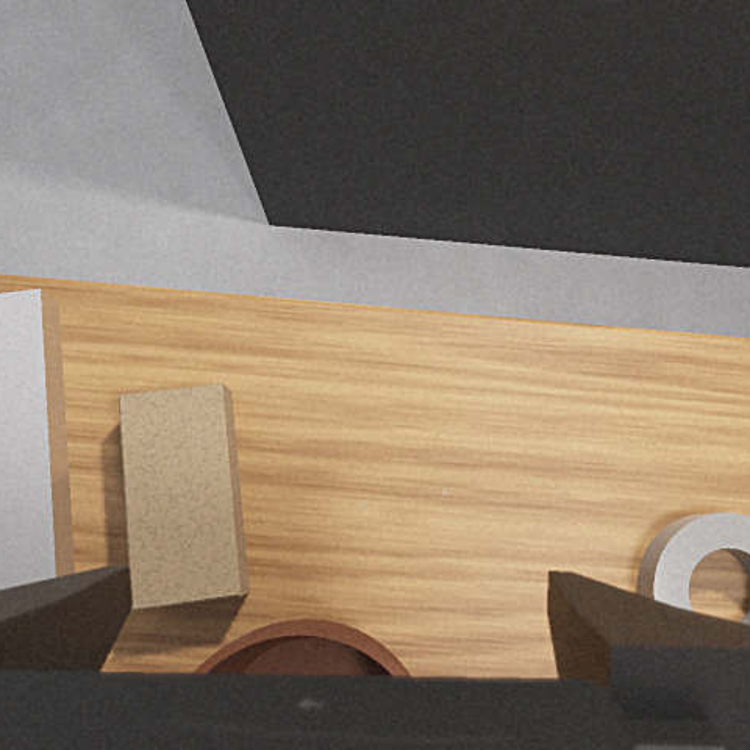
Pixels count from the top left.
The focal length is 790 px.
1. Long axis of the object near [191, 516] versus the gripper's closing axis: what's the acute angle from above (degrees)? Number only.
82
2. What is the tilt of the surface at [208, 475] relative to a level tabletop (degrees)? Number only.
0
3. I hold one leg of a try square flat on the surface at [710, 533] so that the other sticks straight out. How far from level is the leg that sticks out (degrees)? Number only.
90
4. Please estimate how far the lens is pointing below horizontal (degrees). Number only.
79
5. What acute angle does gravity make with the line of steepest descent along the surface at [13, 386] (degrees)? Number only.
90
